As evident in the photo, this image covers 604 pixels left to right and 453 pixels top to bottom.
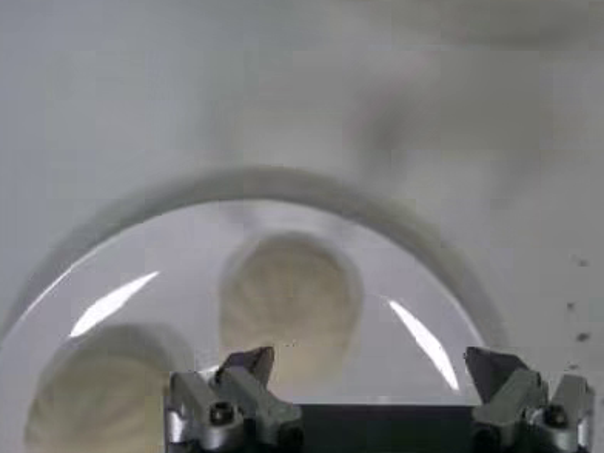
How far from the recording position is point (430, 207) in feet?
1.067

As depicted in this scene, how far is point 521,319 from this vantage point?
1.053 ft

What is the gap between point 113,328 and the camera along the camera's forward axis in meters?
0.309

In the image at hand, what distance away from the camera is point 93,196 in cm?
32.6

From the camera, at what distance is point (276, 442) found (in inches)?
5.79

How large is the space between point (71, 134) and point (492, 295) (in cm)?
28.7

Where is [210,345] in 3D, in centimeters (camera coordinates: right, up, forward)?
(-5.6, -7.4, 31.6)

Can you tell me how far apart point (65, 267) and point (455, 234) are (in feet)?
0.809

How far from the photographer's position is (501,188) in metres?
0.326

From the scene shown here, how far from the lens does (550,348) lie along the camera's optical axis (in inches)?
12.58

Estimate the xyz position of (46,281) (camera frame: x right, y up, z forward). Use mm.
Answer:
(-155, -34, 323)

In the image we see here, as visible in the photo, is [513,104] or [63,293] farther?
[513,104]

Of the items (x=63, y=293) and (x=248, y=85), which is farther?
(x=248, y=85)

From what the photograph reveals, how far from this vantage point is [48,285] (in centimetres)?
32.3

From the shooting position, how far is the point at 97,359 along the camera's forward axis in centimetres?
29.4

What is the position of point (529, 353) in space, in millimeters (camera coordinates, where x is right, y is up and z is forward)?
(151, -84, 320)

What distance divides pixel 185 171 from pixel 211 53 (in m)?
0.078

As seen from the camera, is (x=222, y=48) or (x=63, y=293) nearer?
(x=63, y=293)

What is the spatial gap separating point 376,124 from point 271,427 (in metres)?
0.228

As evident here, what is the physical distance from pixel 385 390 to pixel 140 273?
16.7 centimetres

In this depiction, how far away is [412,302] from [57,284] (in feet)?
0.680
